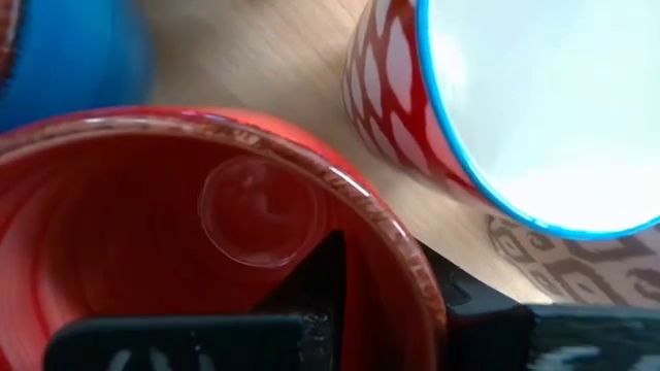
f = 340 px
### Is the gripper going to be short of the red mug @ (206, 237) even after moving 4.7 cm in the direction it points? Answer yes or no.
no

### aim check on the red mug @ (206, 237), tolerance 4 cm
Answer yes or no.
no

